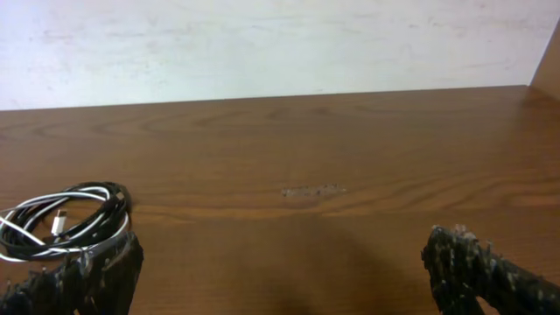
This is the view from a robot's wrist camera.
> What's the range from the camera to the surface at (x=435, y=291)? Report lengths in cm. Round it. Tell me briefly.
Its depth is about 9cm.
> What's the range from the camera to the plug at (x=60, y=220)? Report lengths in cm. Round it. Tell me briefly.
Its depth is about 33cm.
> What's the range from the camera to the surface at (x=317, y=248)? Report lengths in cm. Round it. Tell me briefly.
Its depth is about 29cm.
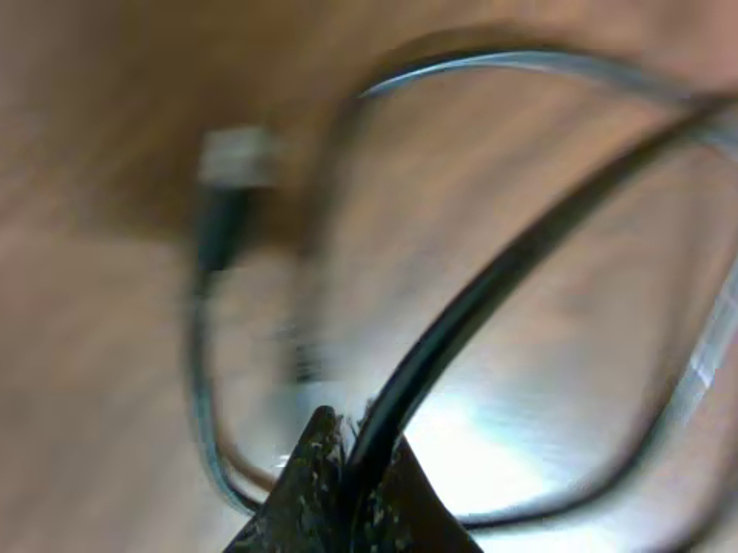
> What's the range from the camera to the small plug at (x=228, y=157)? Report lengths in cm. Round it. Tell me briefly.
Its depth is about 12cm.
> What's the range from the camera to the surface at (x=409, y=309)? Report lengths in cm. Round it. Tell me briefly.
Its depth is about 14cm.
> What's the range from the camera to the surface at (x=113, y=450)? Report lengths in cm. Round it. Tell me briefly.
Its depth is about 14cm.
